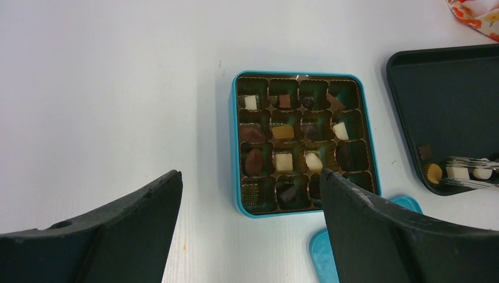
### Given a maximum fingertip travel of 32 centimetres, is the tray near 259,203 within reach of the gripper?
yes

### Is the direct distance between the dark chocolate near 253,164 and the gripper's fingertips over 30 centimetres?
no

